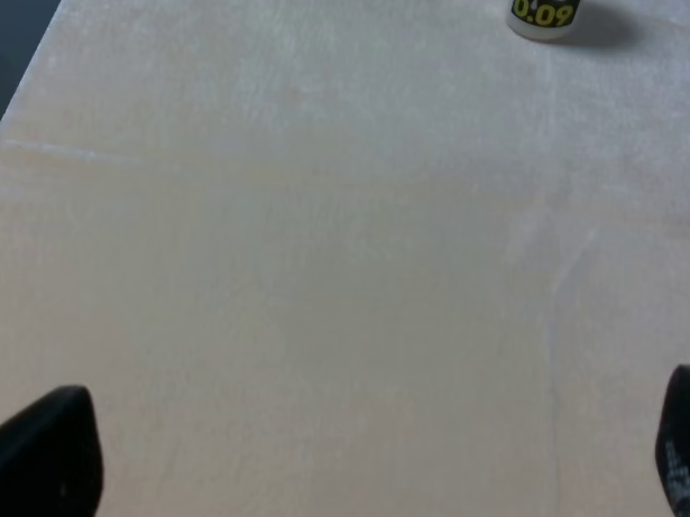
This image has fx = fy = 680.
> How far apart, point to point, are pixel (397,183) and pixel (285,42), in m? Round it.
0.16
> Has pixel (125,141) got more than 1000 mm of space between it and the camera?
nope
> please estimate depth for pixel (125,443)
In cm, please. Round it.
32
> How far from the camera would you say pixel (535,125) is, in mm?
453
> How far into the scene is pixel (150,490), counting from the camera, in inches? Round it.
12
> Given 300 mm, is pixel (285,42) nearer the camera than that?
nope
